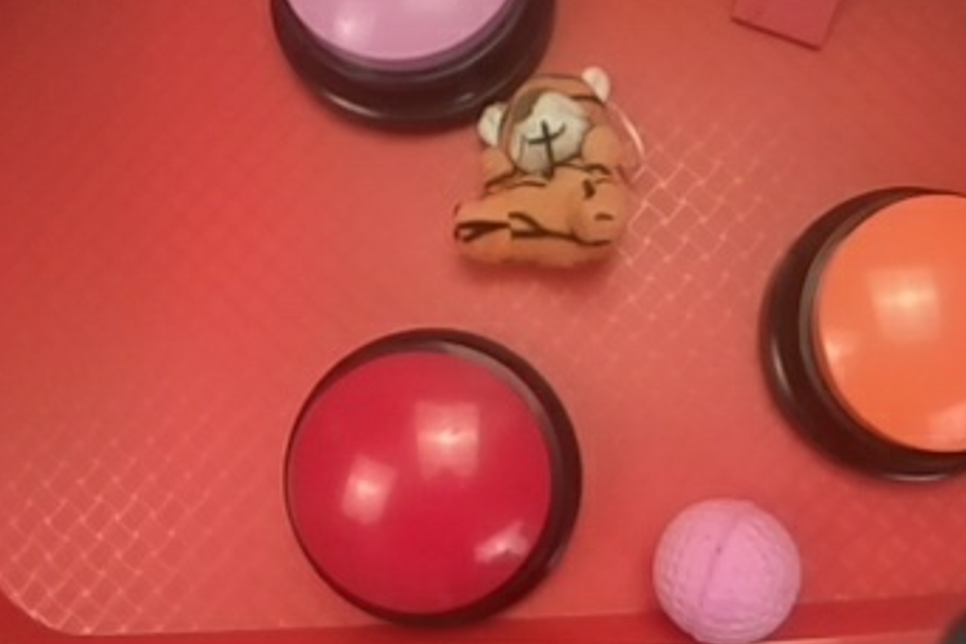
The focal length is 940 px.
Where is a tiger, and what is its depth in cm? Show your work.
Position in the image: (555, 185)
Edge pixels: (547, 77), (547, 266)
Size in pixels = 266 - 77 = 189 px
Actual size: about 5.3 cm
Distance from the camera = focal length * actual size / size in pixels = 940 * 5.3 / 189 = 26.4 cm
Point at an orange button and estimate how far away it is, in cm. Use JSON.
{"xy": [927, 323], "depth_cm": 24.3}
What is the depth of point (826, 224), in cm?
26.7
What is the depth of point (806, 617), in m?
0.269
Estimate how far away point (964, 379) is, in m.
0.243
